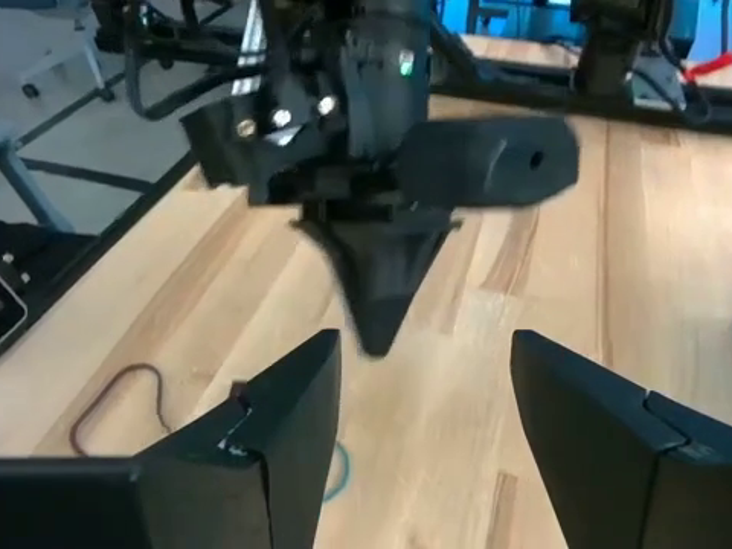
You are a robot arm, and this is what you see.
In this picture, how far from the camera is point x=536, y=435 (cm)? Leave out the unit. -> 9.3
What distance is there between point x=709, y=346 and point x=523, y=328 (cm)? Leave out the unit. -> 12.0
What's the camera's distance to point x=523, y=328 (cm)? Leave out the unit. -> 33.0
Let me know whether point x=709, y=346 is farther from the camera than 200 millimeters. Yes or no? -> yes
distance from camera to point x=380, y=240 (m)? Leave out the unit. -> 0.224
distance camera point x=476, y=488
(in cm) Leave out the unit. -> 25.8
